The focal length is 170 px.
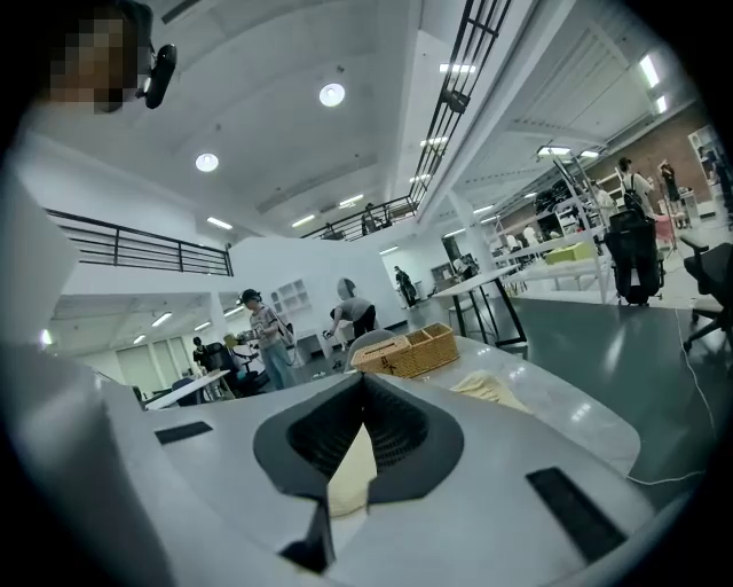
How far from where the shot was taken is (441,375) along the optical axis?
0.42 metres

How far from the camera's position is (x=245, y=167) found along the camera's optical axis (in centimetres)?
408.6

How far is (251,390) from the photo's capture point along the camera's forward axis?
7.828 ft

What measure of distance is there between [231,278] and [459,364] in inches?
213.74

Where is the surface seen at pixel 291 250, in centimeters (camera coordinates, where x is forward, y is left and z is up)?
(406.5, 188.8, 97.0)

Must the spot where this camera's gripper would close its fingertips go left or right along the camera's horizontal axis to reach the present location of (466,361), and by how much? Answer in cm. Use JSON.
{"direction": "right", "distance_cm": 28.8}

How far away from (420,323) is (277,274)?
140.99 inches

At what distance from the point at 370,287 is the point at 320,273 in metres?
1.25

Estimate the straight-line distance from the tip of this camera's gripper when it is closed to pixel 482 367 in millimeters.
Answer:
425

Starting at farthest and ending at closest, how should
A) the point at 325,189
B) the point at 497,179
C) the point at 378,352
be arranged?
the point at 325,189
the point at 497,179
the point at 378,352

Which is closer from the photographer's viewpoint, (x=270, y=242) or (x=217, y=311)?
(x=217, y=311)

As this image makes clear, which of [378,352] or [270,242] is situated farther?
[270,242]

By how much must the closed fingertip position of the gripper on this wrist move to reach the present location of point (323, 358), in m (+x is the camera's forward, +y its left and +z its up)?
(3.539, 0.964, -1.483)

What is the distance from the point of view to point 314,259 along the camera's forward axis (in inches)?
159.88

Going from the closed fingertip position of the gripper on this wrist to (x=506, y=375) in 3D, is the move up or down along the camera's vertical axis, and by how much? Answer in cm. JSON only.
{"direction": "down", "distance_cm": 13.9}

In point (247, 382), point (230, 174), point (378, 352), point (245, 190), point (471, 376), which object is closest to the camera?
point (471, 376)

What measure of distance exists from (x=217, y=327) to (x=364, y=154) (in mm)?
7084

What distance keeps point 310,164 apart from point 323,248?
3658 millimetres

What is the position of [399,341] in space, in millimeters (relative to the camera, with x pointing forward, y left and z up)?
(536, -102, -165)

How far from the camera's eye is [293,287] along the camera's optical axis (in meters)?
3.97

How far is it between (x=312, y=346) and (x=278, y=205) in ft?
20.06

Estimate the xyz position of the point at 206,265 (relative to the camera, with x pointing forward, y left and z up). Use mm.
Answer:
(3515, 4158, 621)

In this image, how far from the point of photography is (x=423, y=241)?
6.04 metres

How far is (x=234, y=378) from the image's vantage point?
2228 millimetres

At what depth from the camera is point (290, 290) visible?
3967mm

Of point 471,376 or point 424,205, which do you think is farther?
point 424,205

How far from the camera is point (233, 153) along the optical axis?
3.35 metres
